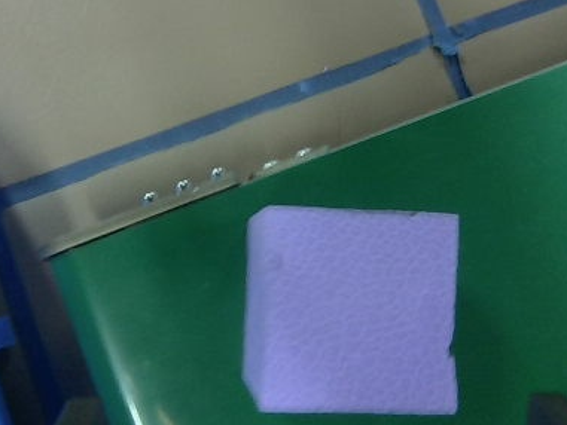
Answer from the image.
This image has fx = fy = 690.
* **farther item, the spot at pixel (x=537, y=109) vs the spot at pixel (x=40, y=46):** the spot at pixel (x=40, y=46)
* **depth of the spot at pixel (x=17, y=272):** 0.32m
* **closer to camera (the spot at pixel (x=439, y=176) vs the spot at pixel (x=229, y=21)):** the spot at pixel (x=439, y=176)
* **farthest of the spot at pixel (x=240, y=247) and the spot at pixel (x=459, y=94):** the spot at pixel (x=459, y=94)
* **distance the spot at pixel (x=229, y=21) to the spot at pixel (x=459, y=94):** 0.12m
